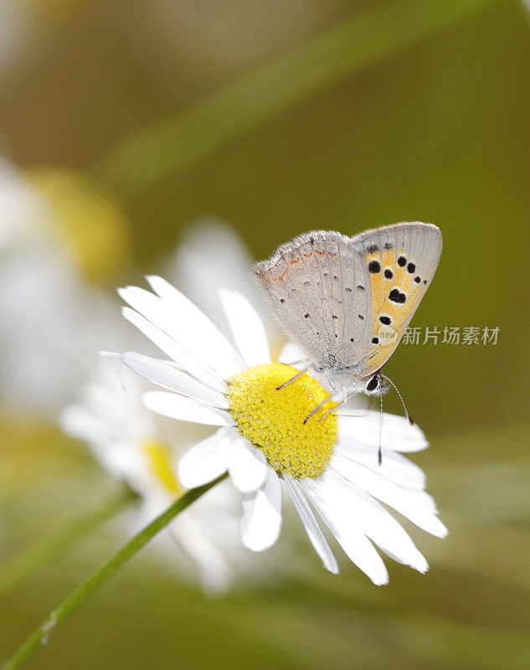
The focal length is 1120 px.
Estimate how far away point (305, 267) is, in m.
0.109
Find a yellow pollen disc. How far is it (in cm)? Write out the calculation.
Position in the image: (284, 418)
Endpoints: (244, 371), (325, 466)
Apparent size = sqrt((325 - 244)**2 + (466 - 371)**2) = 125 px
True size ~ 1.2 cm
Distance = focal length * true size / apparent size = 1120 * 1.2 / 125 = 10.8 cm
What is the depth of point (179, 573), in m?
0.159
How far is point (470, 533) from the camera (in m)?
0.161
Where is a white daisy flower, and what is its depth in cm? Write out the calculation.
Position in the image: (280, 435)
Endpoints: (120, 294), (426, 563)
Apparent size = sqrt((426 - 120)**2 + (563 - 294)**2) = 407 px
True size ~ 3.8 cm
Distance = focal length * true size / apparent size = 1120 * 3.8 / 407 = 10.5 cm
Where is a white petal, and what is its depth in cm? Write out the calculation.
Position in the image: (373, 521)
Endpoints: (323, 474), (426, 570)
Apparent size = sqrt((426 - 323)**2 + (570 - 474)**2) = 141 px
True size ~ 1.3 cm
Distance = focal length * true size / apparent size = 1120 * 1.3 / 141 = 10.3 cm
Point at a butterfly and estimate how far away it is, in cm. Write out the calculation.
Position in the image: (350, 299)
Endpoints: (283, 384), (415, 222)
Apparent size = sqrt((415 - 283)**2 + (384 - 222)**2) = 209 px
True size ~ 2.0 cm
Distance = focal length * true size / apparent size = 1120 * 2.0 / 209 = 10.7 cm
